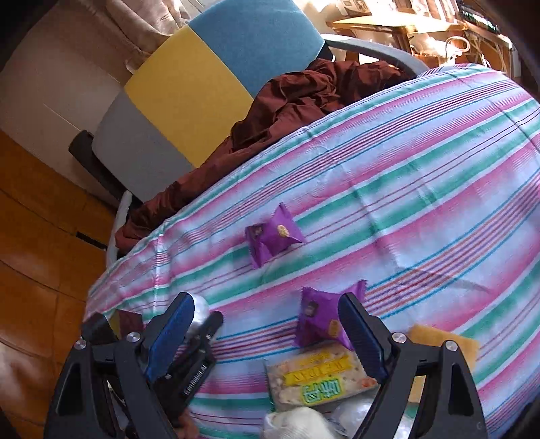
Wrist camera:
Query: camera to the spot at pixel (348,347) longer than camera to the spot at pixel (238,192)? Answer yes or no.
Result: no
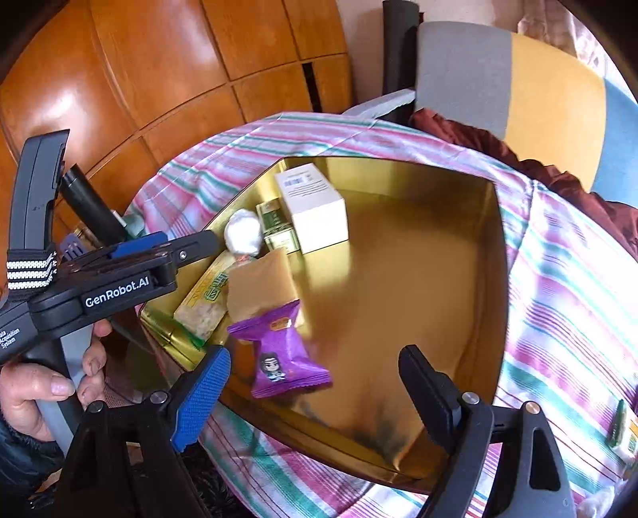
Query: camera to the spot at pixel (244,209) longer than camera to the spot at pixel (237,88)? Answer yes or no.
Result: no
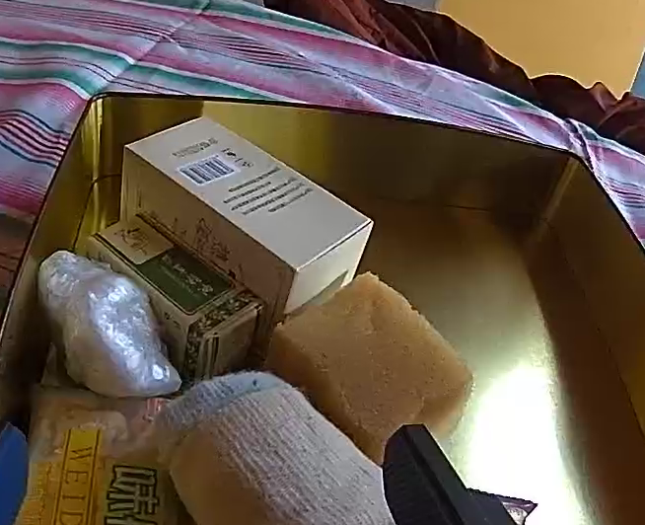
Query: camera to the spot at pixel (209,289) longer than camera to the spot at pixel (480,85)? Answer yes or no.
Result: no
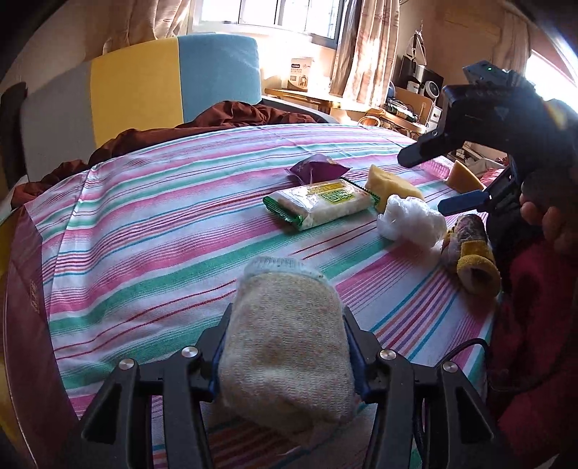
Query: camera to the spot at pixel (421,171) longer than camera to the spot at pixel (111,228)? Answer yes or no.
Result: yes
